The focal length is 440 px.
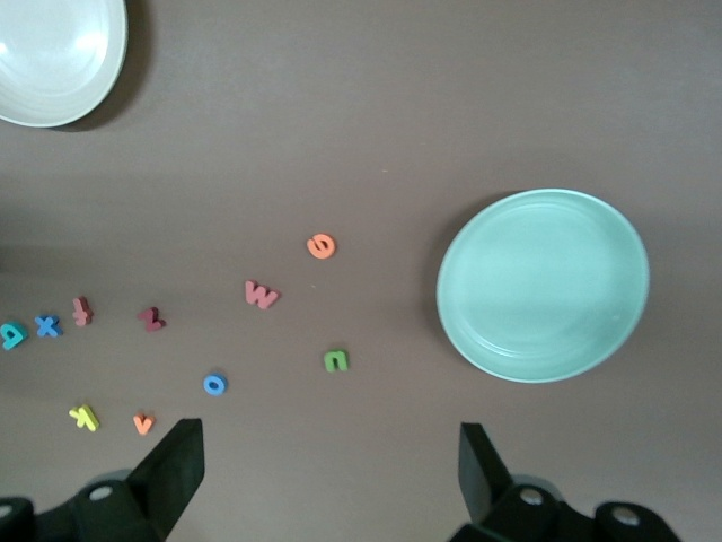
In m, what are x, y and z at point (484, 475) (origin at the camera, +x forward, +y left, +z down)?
(0.116, -0.032, 0.054)

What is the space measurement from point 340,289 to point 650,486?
427 mm

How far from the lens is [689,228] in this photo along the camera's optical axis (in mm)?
416

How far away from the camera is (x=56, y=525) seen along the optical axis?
0.101 m

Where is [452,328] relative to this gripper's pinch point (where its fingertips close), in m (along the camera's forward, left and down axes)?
(0.282, -0.102, -0.003)

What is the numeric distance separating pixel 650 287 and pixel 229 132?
17.60 inches

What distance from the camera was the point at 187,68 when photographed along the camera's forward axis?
413 millimetres

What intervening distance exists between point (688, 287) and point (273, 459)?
1.637 ft

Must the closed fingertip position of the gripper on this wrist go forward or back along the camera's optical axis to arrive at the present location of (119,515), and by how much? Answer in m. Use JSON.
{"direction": "back", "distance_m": 0.066}

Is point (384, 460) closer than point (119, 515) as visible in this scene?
No

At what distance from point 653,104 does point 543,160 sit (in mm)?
104

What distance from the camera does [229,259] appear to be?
1.529ft

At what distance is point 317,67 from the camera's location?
40.3 cm

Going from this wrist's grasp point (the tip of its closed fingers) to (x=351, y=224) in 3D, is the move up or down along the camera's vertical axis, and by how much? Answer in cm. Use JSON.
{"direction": "up", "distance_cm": 10.9}

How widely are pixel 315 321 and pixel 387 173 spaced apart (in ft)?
0.577

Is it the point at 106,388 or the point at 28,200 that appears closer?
the point at 28,200

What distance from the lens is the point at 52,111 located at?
1.373 feet

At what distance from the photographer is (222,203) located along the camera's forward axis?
44.9 centimetres

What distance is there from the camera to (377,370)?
490 mm

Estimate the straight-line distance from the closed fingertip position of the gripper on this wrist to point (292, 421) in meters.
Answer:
0.382

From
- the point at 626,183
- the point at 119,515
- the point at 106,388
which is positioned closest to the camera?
the point at 119,515

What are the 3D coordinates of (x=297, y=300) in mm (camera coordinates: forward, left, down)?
(473, 72, 30)

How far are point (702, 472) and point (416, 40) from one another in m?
0.559

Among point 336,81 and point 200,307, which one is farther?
point 200,307

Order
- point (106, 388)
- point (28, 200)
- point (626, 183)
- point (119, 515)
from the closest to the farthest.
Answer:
1. point (119, 515)
2. point (626, 183)
3. point (28, 200)
4. point (106, 388)

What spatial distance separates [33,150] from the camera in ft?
1.472

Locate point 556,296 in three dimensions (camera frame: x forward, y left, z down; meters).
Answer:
(0.441, -0.195, 0.024)
